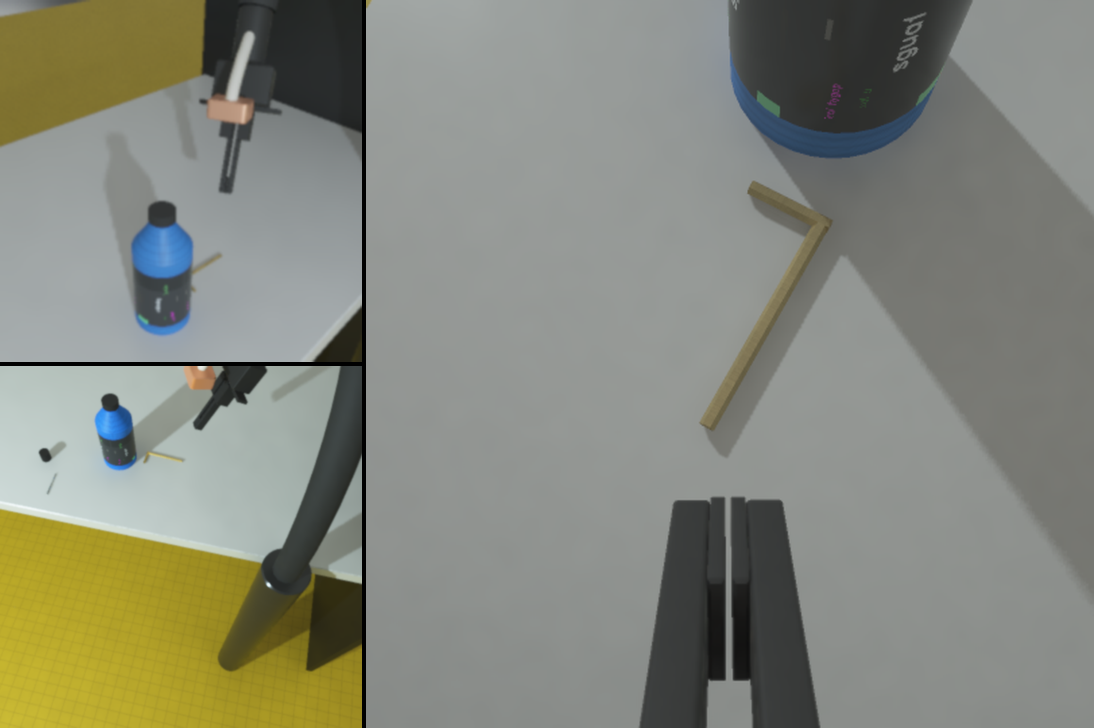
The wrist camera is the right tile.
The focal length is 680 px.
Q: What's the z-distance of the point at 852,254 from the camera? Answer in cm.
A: It's roughly 21.1 cm from the lens.
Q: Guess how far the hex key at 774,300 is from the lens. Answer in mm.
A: Maybe 204 mm.
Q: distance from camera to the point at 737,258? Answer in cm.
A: 21.2 cm, roughly.
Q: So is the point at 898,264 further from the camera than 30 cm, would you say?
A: No.
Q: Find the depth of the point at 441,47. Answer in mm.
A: Maybe 231 mm.
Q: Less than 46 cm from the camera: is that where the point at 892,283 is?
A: Yes.
